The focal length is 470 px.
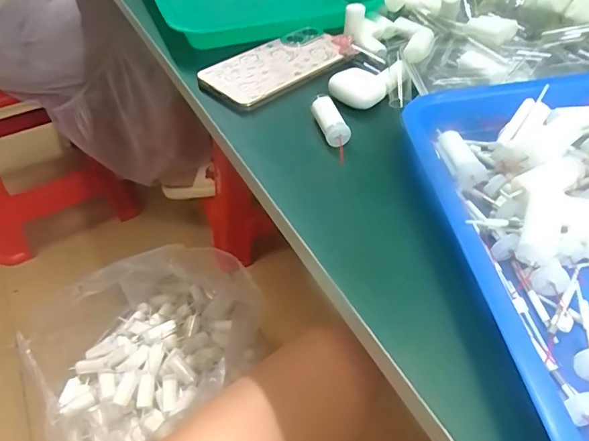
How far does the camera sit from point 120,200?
4.055 ft

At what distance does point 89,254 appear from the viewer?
1.148m

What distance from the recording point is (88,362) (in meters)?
0.658

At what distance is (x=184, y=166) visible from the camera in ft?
3.660

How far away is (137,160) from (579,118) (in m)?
0.952

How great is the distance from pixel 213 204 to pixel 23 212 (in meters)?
0.464

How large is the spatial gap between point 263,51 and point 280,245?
2.475 feet

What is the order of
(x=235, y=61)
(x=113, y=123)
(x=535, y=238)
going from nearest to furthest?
(x=535, y=238) → (x=235, y=61) → (x=113, y=123)

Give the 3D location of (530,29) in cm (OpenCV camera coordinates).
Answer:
(26.2, -21.2, 51.7)

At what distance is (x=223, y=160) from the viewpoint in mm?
1099

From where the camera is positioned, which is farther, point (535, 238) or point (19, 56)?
point (19, 56)

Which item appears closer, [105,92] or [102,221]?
[105,92]

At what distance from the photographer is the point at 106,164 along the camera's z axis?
1.120 meters

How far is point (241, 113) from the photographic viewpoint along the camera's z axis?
42.7 cm

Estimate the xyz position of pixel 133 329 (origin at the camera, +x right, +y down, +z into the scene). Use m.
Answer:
(-0.240, 0.162, 0.694)

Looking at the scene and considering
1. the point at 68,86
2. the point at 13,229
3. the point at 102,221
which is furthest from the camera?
the point at 102,221

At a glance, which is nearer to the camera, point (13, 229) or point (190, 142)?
point (190, 142)

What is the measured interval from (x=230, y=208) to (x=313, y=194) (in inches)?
32.42

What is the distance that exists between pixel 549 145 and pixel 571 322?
133 millimetres

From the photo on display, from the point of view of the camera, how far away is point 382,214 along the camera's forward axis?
0.347 meters

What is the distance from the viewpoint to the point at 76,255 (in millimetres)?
1131

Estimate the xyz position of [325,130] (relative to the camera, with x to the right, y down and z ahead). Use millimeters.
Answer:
(26, -76, 394)

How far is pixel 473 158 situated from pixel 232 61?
263 millimetres
